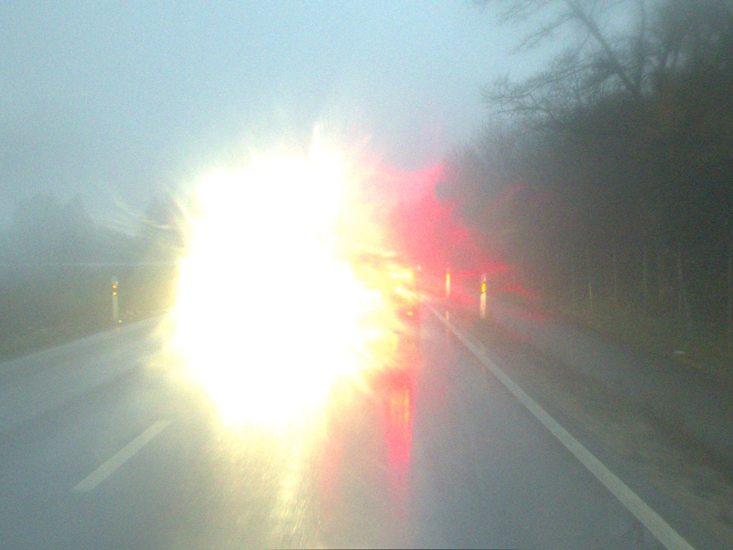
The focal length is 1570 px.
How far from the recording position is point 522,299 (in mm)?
36702

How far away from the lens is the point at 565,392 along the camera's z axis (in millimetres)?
17905

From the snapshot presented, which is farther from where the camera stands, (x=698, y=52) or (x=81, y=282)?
(x=81, y=282)

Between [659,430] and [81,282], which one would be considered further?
[81,282]

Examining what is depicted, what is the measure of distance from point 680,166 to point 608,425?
21542 millimetres

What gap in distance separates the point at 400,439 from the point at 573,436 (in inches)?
417

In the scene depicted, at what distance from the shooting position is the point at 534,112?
40626mm

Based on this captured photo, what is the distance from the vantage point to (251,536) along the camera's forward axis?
8.49m

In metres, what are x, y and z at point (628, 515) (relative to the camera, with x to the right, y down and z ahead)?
(1.60, 1.46, 9.56)

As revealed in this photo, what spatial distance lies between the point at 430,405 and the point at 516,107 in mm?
18139

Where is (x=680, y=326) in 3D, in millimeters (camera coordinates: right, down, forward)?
(7015, 1135, 34972)

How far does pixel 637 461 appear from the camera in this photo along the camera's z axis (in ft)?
38.2

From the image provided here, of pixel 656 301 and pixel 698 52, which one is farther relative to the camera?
pixel 656 301

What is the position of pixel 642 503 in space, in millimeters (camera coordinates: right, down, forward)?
(1695, 1397, 9633)

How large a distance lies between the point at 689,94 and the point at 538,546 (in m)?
19.2

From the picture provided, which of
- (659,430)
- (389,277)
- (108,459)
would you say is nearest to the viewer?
(108,459)

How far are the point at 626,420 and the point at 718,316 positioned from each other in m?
21.5

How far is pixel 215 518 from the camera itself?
8.97 meters

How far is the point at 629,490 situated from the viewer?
32.6ft

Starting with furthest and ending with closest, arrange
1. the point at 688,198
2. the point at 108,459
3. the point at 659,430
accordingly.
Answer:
the point at 688,198 > the point at 659,430 > the point at 108,459

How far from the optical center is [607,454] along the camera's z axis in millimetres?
11447

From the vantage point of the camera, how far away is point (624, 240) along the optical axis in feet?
149

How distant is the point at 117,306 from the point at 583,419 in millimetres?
23714
